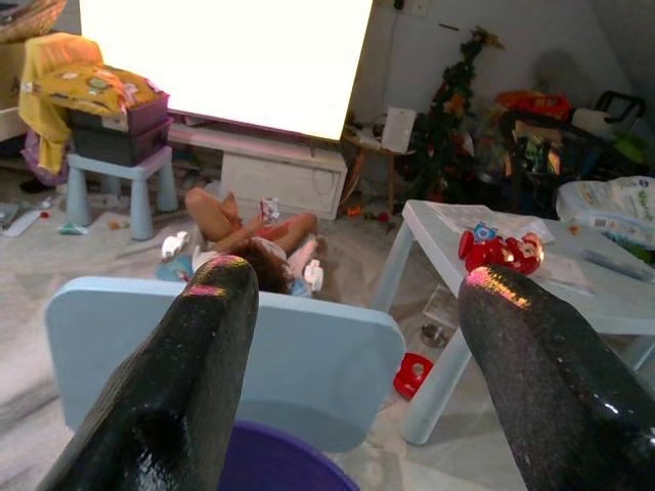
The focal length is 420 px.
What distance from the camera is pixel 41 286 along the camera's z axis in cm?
124.0

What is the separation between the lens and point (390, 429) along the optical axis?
42.42 inches

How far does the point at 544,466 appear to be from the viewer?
6.7 cm

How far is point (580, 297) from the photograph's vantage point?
3.139 ft

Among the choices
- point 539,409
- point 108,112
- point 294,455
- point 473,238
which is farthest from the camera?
point 108,112

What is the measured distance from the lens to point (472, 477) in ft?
3.309

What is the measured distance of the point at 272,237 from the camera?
1282mm

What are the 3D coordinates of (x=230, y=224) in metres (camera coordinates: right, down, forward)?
(-0.301, -0.062, 1.246)

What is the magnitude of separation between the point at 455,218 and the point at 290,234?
0.504m

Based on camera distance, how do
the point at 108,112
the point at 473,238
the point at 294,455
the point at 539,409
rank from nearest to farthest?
the point at 539,409, the point at 294,455, the point at 473,238, the point at 108,112

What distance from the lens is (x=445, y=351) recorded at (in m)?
0.961

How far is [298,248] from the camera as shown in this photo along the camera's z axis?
1304 mm

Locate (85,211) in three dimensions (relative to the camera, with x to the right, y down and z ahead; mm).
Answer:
(-904, -125, 1524)

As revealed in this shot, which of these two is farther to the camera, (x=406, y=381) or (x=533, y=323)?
(x=406, y=381)

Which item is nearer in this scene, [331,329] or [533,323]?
[533,323]

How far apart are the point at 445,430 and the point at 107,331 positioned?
96.3cm

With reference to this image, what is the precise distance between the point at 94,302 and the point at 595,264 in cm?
120.5

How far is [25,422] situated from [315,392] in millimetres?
813

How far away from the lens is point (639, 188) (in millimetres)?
1541

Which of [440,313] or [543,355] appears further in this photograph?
[440,313]

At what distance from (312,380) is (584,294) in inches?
31.44

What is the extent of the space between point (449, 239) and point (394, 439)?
526mm

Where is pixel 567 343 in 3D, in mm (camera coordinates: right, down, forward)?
(38, 16, 67)
